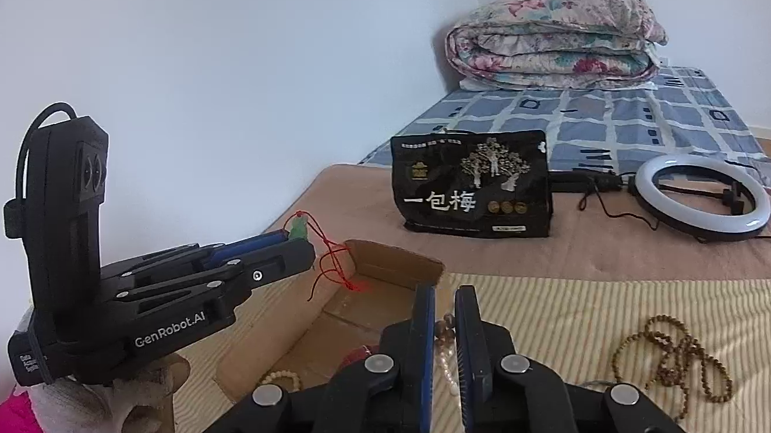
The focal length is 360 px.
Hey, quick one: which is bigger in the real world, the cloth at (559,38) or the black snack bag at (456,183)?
cloth
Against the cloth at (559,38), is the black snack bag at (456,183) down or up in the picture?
down
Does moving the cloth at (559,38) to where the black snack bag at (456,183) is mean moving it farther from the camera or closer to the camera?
closer
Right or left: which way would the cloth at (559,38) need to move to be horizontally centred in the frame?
left
